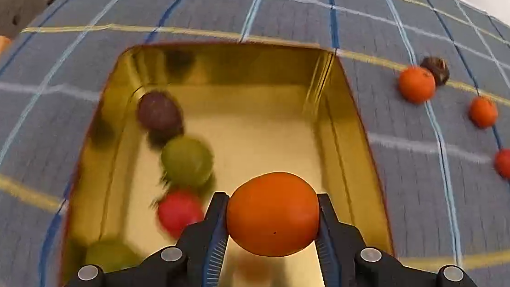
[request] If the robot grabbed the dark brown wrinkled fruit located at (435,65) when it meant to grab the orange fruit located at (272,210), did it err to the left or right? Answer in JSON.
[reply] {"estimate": "right"}
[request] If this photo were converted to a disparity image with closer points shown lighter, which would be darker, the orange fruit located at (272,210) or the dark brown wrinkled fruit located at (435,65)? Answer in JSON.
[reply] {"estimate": "the dark brown wrinkled fruit"}
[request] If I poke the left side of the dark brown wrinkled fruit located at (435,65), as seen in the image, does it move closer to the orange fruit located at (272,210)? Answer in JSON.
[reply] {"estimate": "no"}
